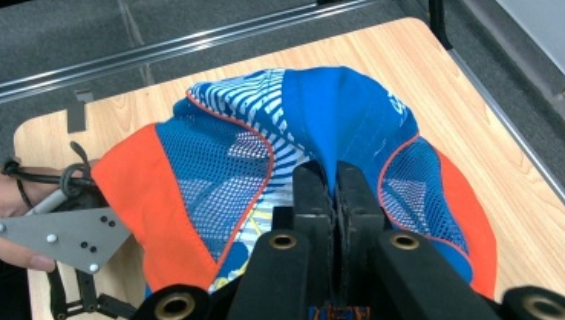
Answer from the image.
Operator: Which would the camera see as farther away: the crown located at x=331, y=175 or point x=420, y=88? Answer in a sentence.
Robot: Between the crown located at x=331, y=175 and point x=420, y=88, the object deeper in the scene is point x=420, y=88.
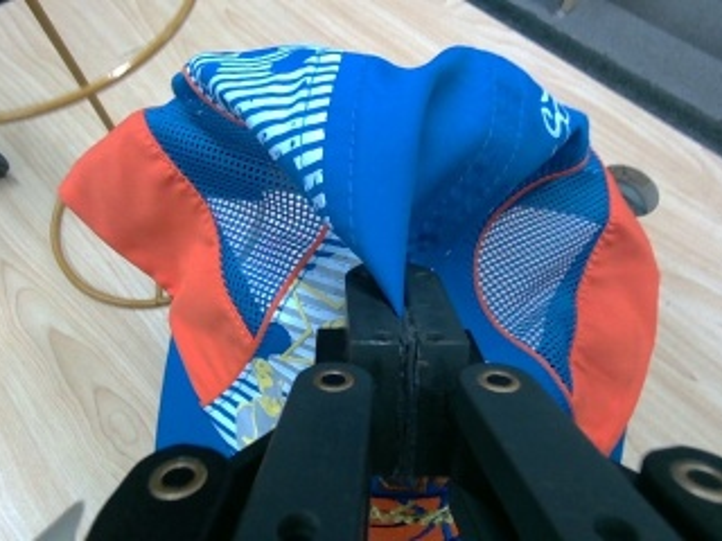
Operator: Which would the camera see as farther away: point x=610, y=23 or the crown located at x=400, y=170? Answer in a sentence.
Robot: Between point x=610, y=23 and the crown located at x=400, y=170, the object deeper in the scene is point x=610, y=23.
